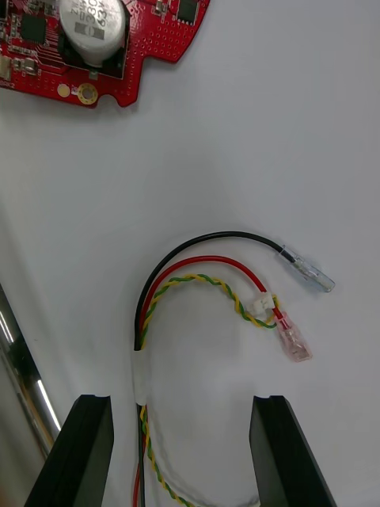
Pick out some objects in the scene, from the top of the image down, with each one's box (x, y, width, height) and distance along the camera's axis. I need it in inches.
red circuit board: [0, 0, 210, 107], 3.7 in
wire harness: [133, 231, 202, 276], 4.7 in
shiny metal tube: [0, 285, 61, 174], 4.6 in

